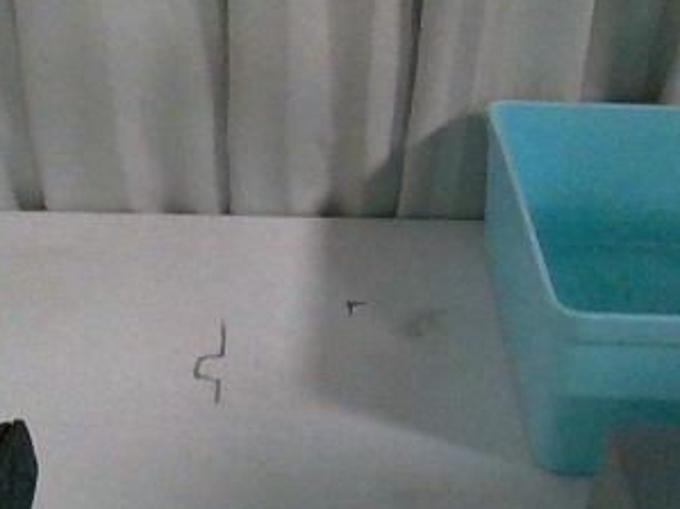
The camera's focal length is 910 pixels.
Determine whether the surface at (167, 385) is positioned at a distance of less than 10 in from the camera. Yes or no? no
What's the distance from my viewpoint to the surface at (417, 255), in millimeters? around 623 mm
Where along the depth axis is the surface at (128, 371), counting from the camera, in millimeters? around 515 mm
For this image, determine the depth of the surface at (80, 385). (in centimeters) around 50.3 cm
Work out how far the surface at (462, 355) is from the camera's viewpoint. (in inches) around 21.1 in
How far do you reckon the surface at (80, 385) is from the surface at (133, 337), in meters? around 0.048 m
